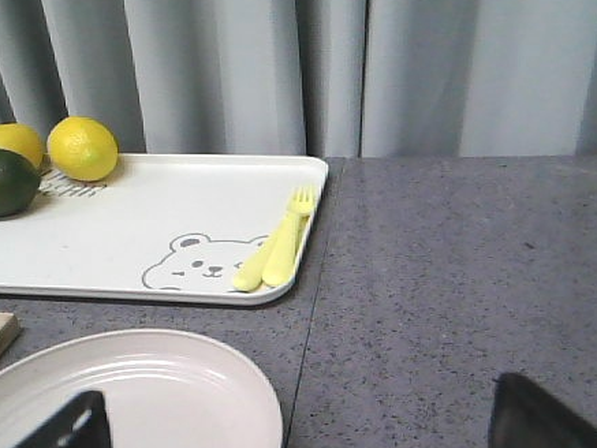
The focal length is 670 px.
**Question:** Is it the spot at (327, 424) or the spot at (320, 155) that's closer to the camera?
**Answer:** The spot at (327, 424)

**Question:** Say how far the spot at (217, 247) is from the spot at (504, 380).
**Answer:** 18.8 inches

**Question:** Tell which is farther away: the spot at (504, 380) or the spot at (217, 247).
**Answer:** The spot at (217, 247)

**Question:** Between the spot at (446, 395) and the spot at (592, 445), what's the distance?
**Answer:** 13.1 inches

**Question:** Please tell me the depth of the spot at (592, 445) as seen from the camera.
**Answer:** 3.4 inches

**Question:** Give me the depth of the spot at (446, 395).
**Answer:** 16.1 inches

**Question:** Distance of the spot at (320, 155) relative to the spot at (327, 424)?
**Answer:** 16.6 inches

